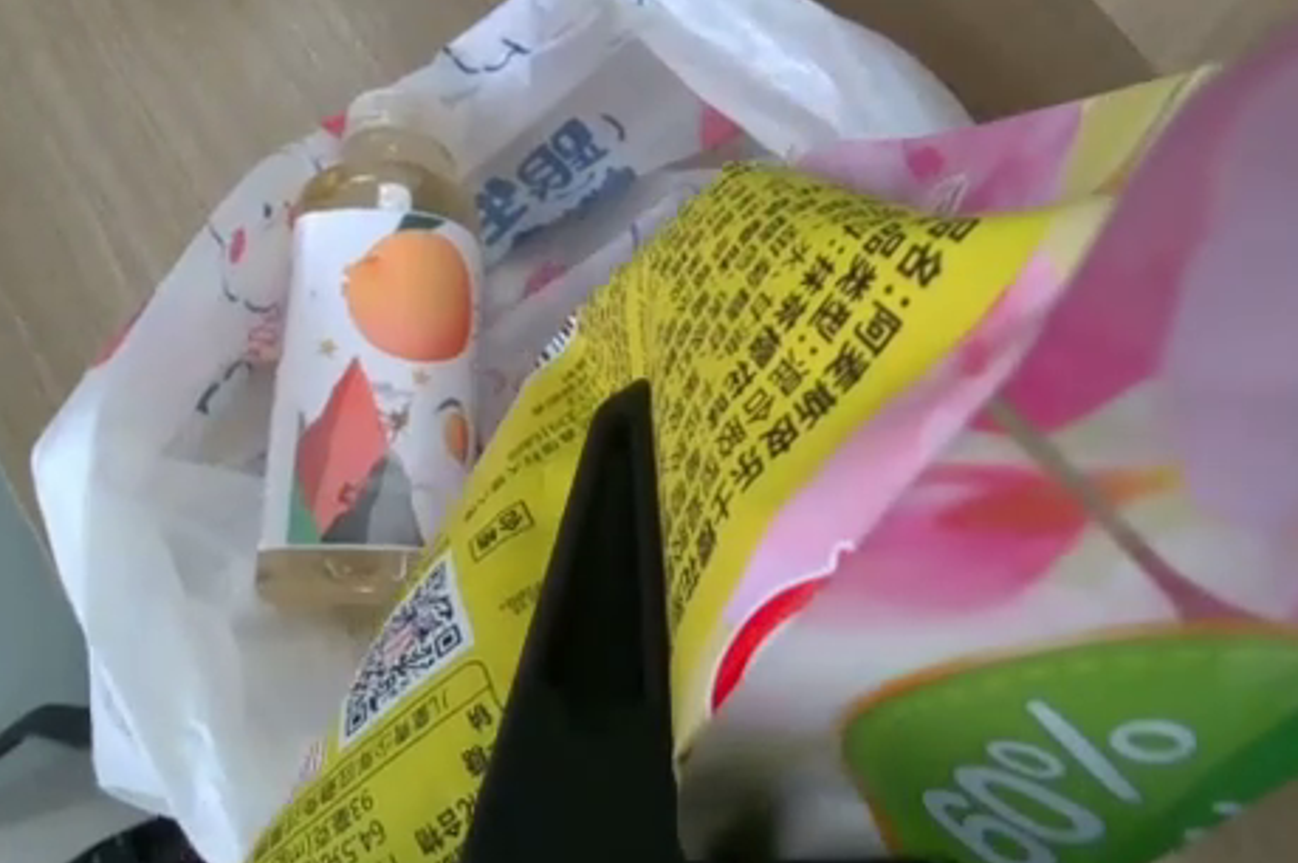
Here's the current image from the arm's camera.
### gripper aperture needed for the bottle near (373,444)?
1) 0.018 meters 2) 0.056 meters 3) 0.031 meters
2

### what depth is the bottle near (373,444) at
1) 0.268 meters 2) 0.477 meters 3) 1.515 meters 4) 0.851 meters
1

